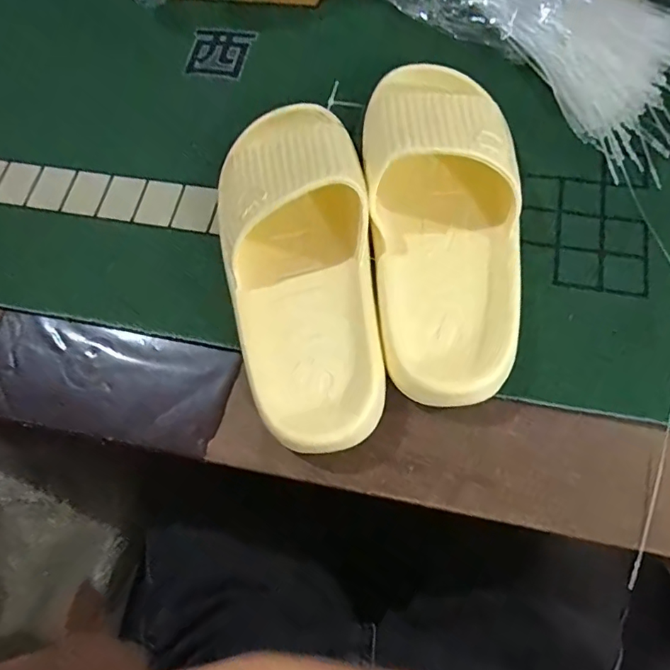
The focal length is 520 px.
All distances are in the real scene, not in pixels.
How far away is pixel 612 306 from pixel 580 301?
0.019m

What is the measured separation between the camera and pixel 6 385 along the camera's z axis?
354 millimetres

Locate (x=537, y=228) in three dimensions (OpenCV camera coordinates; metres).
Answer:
(0.140, -0.074, 0.357)

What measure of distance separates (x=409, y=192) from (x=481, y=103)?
0.076 metres

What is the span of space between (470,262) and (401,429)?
0.119 m

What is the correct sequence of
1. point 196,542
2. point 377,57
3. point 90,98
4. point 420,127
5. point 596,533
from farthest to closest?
point 90,98 > point 377,57 > point 196,542 > point 420,127 > point 596,533

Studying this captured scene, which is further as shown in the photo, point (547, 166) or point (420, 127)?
point (547, 166)

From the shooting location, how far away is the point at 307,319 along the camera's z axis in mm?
333

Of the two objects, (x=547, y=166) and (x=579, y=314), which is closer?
(x=579, y=314)

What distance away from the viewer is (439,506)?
0.302 m

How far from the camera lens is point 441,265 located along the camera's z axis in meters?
0.342

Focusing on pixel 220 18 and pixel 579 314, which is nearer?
pixel 579 314

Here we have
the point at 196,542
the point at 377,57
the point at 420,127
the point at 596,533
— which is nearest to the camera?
the point at 596,533

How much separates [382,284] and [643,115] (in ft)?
0.736

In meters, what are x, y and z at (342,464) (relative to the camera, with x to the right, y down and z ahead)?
(0.005, 0.079, 0.317)

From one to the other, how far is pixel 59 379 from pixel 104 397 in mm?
36

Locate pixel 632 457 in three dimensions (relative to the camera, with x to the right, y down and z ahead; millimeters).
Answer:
(175, 72, 304)

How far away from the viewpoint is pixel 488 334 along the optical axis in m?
0.317

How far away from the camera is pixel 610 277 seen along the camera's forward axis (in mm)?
342

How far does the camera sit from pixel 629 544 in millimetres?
289

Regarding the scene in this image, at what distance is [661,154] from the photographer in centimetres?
36.6

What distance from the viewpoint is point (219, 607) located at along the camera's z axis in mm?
415

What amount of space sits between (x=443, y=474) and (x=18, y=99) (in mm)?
732
